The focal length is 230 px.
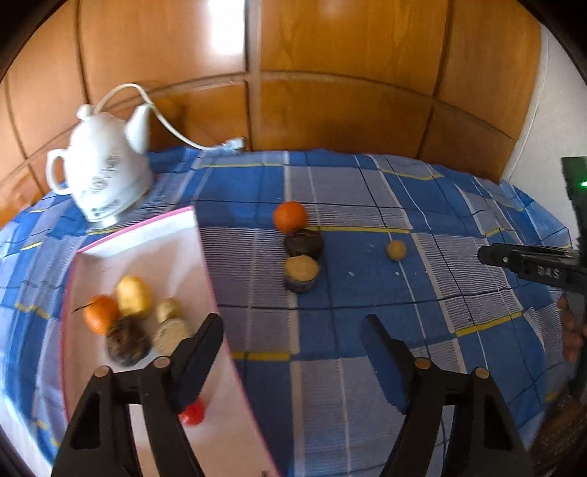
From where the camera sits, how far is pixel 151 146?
38.8cm

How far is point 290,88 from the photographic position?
33.7cm

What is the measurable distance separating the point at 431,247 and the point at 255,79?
1.359ft

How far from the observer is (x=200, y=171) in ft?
1.174

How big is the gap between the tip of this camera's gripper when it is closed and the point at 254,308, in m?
0.086

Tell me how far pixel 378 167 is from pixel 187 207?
341 millimetres

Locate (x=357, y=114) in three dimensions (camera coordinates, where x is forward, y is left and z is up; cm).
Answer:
(37.9, -13.3, 28.8)

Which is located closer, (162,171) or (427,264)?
(427,264)

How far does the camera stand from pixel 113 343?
141 millimetres

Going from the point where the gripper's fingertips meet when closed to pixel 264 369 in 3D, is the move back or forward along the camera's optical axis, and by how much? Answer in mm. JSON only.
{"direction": "forward", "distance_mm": 41}

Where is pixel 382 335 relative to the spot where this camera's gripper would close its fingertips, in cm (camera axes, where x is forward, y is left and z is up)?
(-4.2, -4.0, 0.0)

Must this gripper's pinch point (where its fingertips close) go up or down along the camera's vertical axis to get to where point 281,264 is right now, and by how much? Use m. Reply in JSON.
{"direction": "up", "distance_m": 0.026}

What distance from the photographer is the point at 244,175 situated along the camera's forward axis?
351mm

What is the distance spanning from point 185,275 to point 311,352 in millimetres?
149

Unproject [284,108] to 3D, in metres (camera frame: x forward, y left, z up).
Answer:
(0.370, 0.014, 0.285)

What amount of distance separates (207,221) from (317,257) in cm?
14.9

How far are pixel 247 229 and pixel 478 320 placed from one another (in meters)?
0.316

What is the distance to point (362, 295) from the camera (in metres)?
0.223

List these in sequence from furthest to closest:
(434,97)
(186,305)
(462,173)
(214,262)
(462,173), (434,97), (214,262), (186,305)

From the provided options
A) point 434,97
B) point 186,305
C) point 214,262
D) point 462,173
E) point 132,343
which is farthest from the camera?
point 462,173

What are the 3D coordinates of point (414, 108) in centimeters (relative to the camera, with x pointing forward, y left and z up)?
(35.7, -26.6, 31.8)

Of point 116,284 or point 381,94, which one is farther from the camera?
point 381,94

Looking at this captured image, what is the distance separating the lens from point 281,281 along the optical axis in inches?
9.06

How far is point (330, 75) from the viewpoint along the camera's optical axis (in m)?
0.316

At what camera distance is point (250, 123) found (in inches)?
15.45

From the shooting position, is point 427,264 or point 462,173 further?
point 462,173

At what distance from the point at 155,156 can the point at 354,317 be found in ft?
1.635
